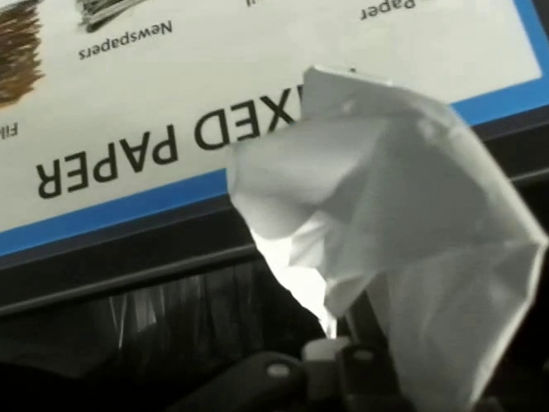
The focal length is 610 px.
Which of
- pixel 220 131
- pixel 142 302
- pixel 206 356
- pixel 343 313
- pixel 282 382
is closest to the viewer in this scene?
pixel 282 382

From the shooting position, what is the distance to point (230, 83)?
267 millimetres

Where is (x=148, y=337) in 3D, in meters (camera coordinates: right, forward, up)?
(-0.122, 0.576, -0.127)

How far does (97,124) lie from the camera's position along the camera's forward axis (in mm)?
277

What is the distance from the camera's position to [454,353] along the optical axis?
122 millimetres

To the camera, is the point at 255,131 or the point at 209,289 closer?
the point at 255,131

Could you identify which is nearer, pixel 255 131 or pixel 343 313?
pixel 343 313

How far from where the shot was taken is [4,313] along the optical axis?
258mm

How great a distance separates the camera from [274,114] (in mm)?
256

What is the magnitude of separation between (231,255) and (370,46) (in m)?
0.104

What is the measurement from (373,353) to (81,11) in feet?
0.811

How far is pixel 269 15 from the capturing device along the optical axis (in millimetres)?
275

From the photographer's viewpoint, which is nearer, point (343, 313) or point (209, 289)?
point (343, 313)

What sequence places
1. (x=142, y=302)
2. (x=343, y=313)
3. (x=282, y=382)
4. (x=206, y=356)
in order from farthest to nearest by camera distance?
1. (x=206, y=356)
2. (x=142, y=302)
3. (x=343, y=313)
4. (x=282, y=382)

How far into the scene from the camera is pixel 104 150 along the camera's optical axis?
0.889 ft

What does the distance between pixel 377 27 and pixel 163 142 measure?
0.337ft

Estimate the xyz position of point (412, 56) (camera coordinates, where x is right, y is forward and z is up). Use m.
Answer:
(0.056, 0.250, 0.060)

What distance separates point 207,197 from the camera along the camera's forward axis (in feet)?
0.822

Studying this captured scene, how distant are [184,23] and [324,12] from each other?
0.065 metres

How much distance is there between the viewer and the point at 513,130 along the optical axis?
9.03 inches

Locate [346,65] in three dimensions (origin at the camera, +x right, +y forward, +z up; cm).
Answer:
(3.0, 25.6, 5.8)

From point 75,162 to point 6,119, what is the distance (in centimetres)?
4.8

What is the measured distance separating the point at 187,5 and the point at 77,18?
0.190 ft
